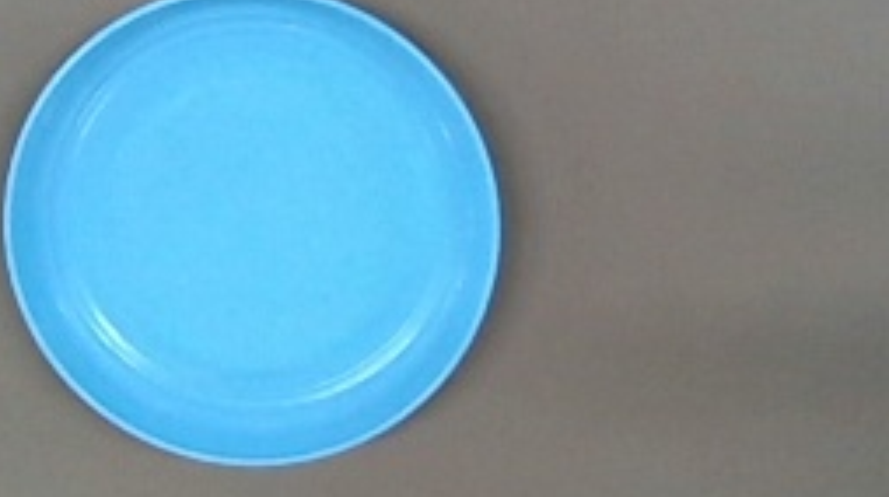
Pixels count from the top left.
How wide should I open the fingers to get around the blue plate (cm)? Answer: 20.2 centimetres, roughly.
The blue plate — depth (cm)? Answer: I'd estimate 56.2 centimetres.
